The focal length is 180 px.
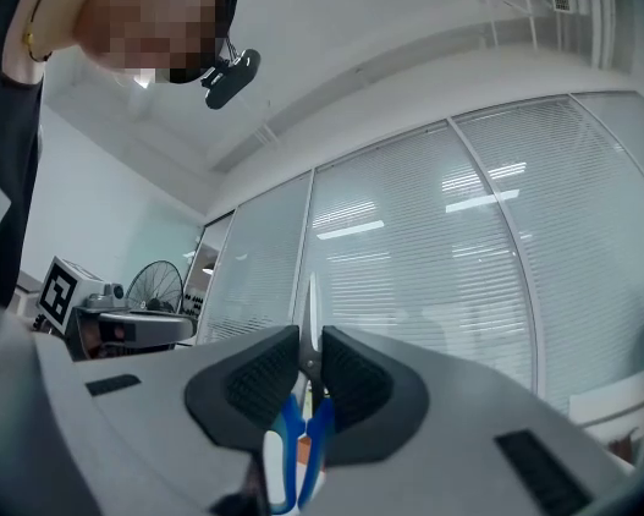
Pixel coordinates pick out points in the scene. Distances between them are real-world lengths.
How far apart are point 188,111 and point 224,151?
754 millimetres

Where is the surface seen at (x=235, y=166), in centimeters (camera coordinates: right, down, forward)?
(-143.3, -149.3, 264.1)

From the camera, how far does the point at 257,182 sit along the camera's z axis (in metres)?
1.882

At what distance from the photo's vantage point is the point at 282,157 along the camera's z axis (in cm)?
180.2

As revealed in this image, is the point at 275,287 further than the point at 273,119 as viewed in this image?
No

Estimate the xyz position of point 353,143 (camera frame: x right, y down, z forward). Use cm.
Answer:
(25.5, -87.7, 126.3)

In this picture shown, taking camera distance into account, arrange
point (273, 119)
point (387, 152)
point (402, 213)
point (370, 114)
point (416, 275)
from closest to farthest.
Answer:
point (416, 275)
point (402, 213)
point (387, 152)
point (370, 114)
point (273, 119)

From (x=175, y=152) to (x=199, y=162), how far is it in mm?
426

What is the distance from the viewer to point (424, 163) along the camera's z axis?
3.012 feet

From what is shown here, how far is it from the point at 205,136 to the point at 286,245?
2378mm

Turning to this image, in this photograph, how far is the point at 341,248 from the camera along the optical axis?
103.1cm

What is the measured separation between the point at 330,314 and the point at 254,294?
60.9 cm

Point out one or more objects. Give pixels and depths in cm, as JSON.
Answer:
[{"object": "scissors", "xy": [311, 352], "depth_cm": 10.7}]

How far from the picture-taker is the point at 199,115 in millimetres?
1758

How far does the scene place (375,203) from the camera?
1.013 metres

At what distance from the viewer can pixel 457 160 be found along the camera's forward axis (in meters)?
0.805

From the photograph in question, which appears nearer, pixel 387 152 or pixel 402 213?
pixel 402 213

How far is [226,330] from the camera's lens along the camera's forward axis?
1279mm
